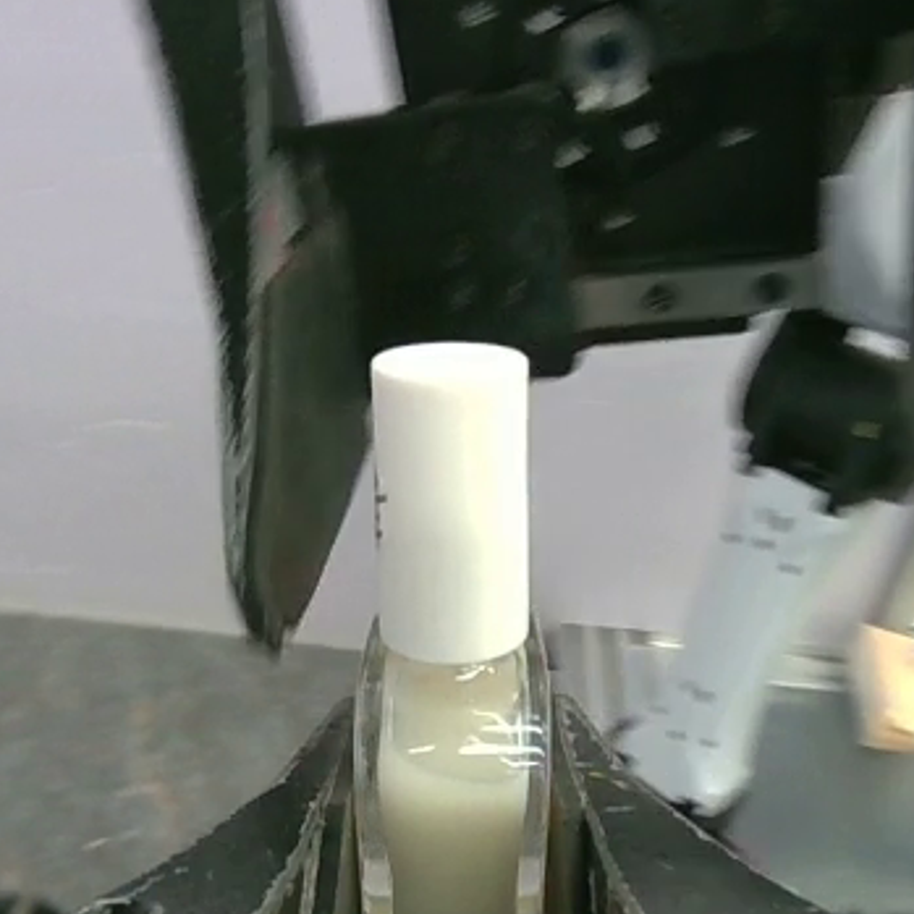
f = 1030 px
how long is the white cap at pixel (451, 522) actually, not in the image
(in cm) 3.3 cm
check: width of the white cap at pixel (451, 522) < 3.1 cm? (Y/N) Y
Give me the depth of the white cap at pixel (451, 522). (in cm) 10.1 cm
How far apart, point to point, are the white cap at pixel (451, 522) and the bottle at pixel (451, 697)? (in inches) 0.8 in
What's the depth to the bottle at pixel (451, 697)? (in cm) 10.8 cm
